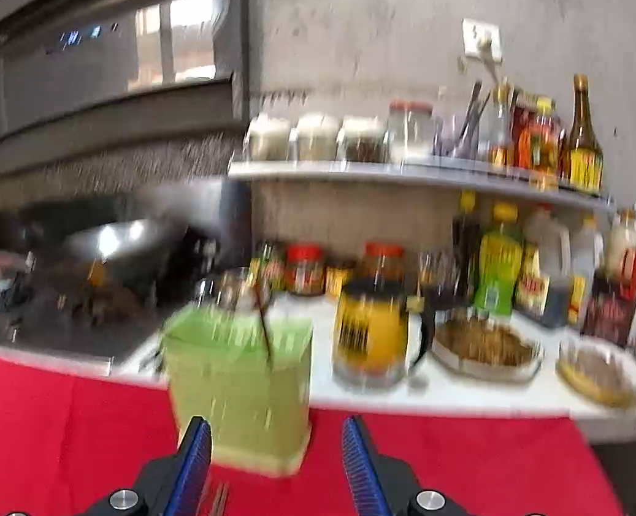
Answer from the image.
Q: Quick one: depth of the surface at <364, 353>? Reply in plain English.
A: Along the camera's viewing axis, the surface at <364, 353> is 0.464 m out.
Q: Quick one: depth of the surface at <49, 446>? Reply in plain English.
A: Along the camera's viewing axis, the surface at <49, 446> is 0.318 m out.
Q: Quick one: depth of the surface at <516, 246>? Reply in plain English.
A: Along the camera's viewing axis, the surface at <516, 246> is 0.726 m out.
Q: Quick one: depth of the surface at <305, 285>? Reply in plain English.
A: Along the camera's viewing axis, the surface at <305, 285> is 0.796 m out.
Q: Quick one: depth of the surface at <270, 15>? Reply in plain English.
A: Along the camera's viewing axis, the surface at <270, 15> is 0.730 m out.
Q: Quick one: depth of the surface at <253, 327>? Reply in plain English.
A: Along the camera's viewing axis, the surface at <253, 327> is 0.391 m out.
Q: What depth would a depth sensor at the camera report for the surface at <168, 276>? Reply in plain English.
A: The distance from the camera to the surface at <168, 276> is 0.771 m.
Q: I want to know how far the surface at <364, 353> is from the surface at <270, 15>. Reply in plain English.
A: The real-world distance between the surface at <364, 353> and the surface at <270, 15> is approximately 0.745 m.
